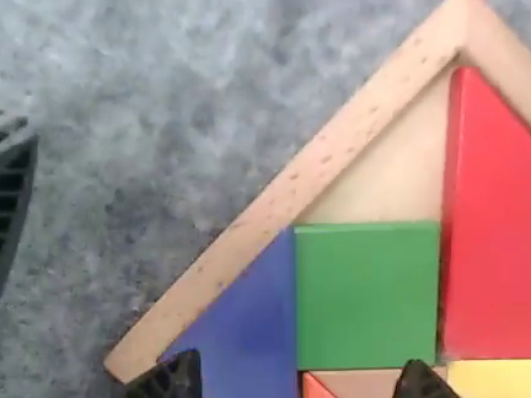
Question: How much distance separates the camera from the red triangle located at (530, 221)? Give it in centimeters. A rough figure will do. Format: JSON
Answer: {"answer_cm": 13}

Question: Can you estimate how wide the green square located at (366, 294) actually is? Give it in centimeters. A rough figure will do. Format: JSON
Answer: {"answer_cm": 3}

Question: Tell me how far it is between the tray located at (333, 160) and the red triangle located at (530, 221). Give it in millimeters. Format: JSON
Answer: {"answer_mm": 48}

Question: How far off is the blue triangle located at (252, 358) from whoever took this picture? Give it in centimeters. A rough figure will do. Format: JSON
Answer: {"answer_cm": 14}

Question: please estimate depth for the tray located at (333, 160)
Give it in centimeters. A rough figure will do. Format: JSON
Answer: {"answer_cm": 13}

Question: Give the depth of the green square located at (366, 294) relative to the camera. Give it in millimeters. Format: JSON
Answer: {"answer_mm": 136}

